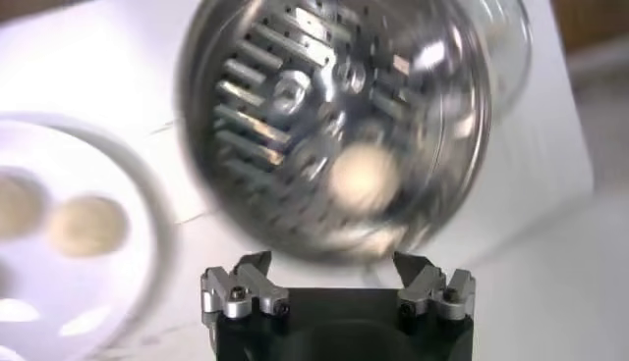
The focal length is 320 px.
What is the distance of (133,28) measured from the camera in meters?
0.441

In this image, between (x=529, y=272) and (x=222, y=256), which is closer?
(x=222, y=256)

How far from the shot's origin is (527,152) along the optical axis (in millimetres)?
622

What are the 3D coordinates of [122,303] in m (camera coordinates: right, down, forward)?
(-0.275, 0.171, 0.449)

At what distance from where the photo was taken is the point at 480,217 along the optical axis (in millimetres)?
604

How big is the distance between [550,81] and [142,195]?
755 mm

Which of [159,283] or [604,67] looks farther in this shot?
[604,67]

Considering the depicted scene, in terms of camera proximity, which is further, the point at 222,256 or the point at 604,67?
the point at 604,67

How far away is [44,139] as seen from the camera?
413mm

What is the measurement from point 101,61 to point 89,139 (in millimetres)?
108

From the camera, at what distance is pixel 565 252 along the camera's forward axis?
55.4 centimetres

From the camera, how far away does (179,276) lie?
1.544 feet

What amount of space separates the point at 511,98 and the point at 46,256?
0.794 m

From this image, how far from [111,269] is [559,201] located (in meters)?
0.783

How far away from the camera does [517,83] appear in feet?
1.982

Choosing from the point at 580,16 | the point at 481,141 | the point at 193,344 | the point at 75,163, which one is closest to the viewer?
the point at 481,141

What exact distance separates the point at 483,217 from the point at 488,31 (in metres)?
0.340

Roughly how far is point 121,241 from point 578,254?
741 millimetres

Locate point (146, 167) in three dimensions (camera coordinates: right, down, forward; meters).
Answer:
(-0.242, -0.021, 0.453)

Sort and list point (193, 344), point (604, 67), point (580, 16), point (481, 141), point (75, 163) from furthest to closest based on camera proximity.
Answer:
point (580, 16), point (604, 67), point (193, 344), point (75, 163), point (481, 141)

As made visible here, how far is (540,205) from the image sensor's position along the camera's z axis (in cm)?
63.0

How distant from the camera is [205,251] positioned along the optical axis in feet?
1.579

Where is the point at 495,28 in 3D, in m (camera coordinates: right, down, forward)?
(0.324, -0.279, 0.581)
